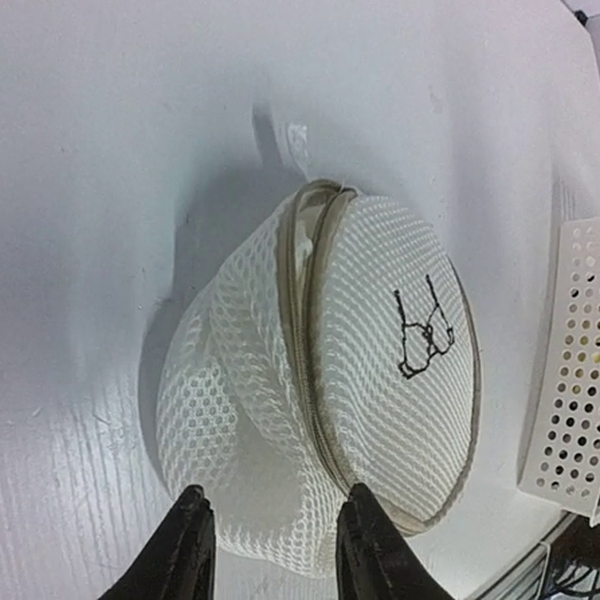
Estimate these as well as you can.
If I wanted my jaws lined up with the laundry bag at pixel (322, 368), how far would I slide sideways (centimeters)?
right 1.4
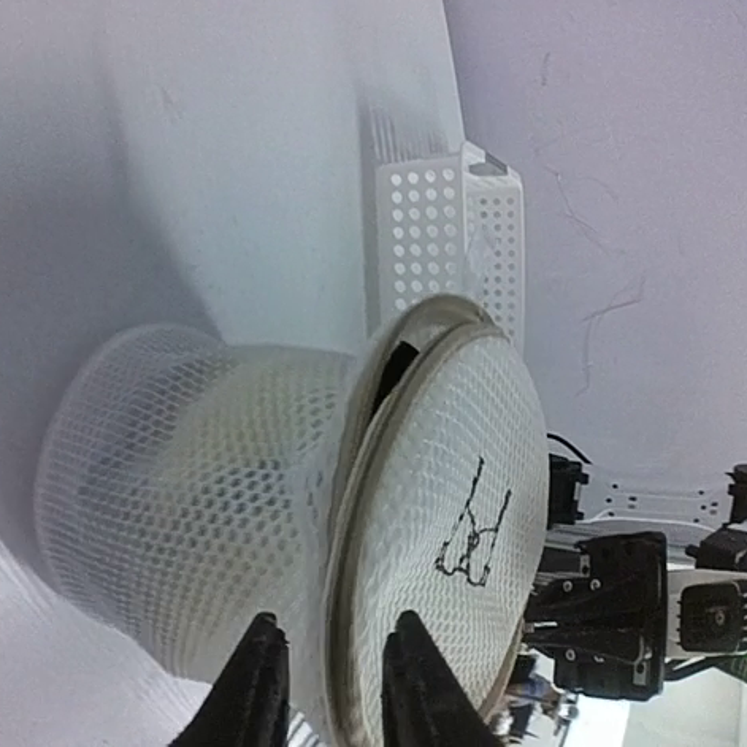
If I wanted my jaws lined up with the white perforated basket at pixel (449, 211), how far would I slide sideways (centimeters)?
right 8.4
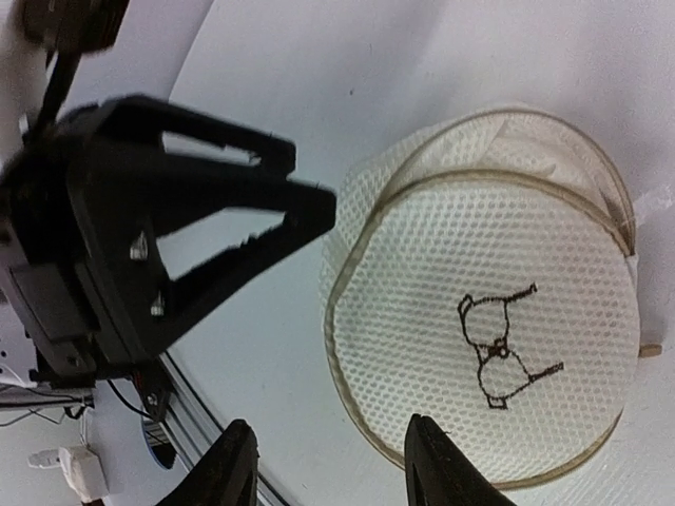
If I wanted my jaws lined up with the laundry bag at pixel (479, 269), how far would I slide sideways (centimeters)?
right 6.5
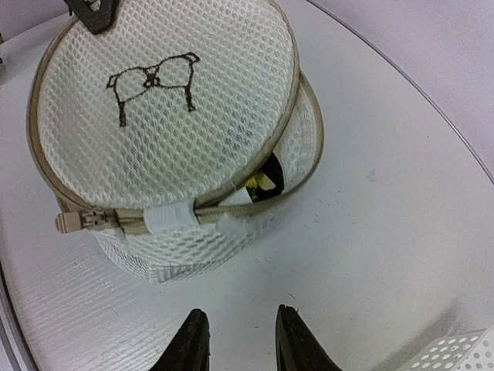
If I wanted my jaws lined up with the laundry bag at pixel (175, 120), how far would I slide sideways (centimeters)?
left 3.7
